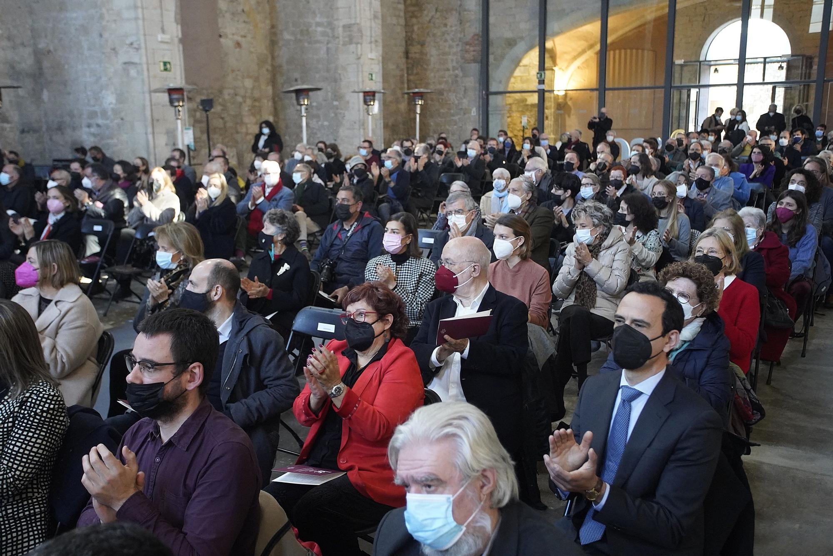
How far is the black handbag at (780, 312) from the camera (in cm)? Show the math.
Edge pixels: (770, 292), (770, 326)
Real size ≈ 22.9 cm
Apparent size = 326 - 292 = 34 px
Focal length ≈ 730 px
Depth = focal length · real size / apparent size = 730 · 22.9 / 34 = 491.7 cm
